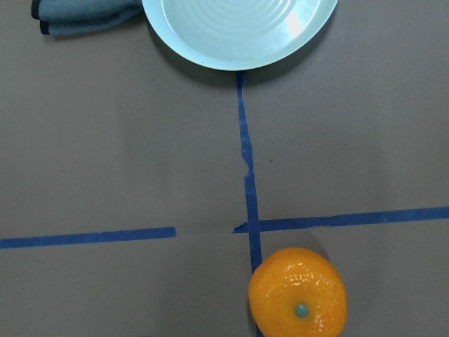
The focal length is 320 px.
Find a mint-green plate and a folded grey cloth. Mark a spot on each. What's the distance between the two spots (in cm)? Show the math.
Mint-green plate: pixel (238, 31), depth ≈ 30.7 cm
Folded grey cloth: pixel (85, 17), depth ≈ 32.5 cm
Difference in the image plane ≈ 15.6 cm
Depth difference = 32.5 - 30.7 = 1.8 cm
Distance = sqrt(difference in the image plane^2 + depth difference^2) = sqrt(15.6^2 + 1.8^2) = 15.7 cm
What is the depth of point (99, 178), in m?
0.321
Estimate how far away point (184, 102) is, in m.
0.314
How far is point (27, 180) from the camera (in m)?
0.333
